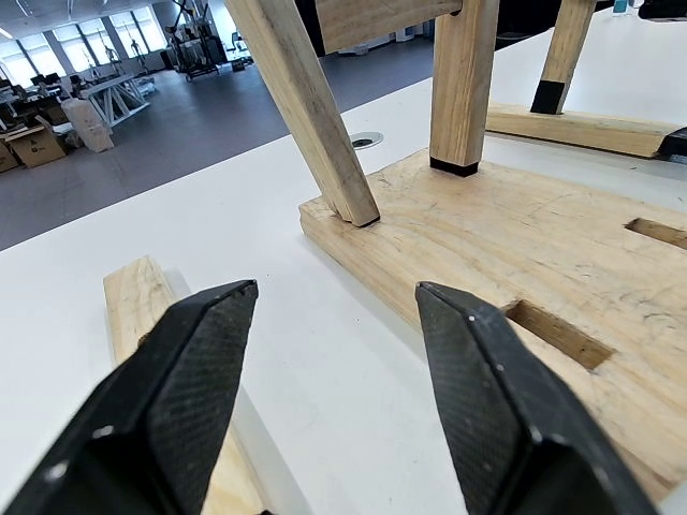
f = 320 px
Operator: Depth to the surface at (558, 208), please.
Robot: In camera coordinates, the surface at (558, 208) has a depth of 7.3 inches.
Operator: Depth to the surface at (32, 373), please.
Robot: In camera coordinates, the surface at (32, 373) has a depth of 7.9 inches.
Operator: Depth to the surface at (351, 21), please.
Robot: In camera coordinates, the surface at (351, 21) has a depth of 6.5 inches.
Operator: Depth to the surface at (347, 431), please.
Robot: In camera coordinates, the surface at (347, 431) has a depth of 5.4 inches.
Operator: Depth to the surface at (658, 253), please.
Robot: In camera coordinates, the surface at (658, 253) has a depth of 5.7 inches.
